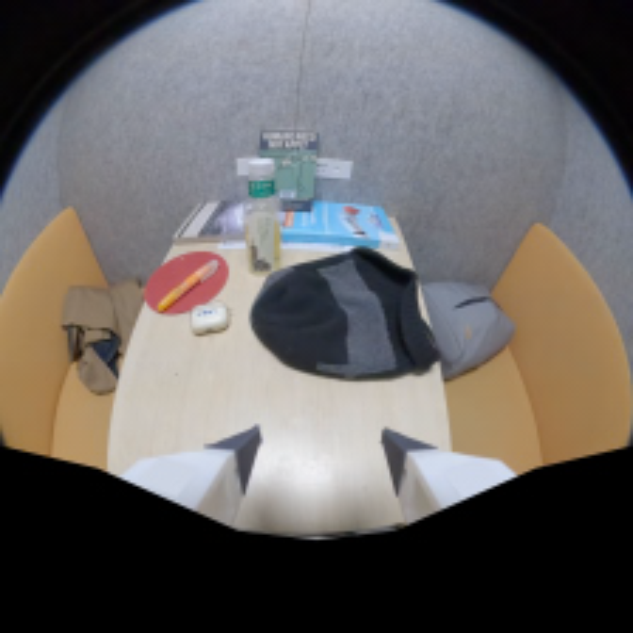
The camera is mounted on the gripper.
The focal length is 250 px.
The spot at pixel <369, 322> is 0.024 m above the table.
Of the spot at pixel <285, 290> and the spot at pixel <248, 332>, the spot at pixel <285, 290> is higher.
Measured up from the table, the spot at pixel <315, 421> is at 0.000 m.
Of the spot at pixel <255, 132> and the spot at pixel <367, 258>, the spot at pixel <367, 258> is lower.
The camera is 0.284 m above the table.
